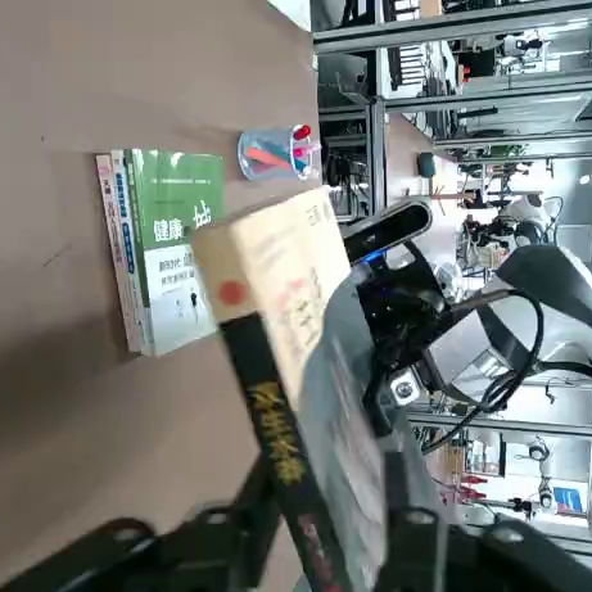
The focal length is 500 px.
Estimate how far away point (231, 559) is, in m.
0.095
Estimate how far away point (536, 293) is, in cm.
38.6
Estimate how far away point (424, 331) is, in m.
0.329
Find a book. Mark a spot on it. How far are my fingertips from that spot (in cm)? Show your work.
Where the fingertips would meet: at (335, 477), depth ≈ 15.6 cm
Book: at (175, 186), depth ≈ 60.6 cm
Ahead = object depth − fingertip depth = 60.6 − 15.6 = 45.0 cm
Right of the fingertips ≈ -21.9 cm
Down from the fingertips ≈ -20.8 cm
Distance = √(ahead² + right² + down²) = √(45.0² + (-21.9)² + (-20.8)²) = 54.2 cm
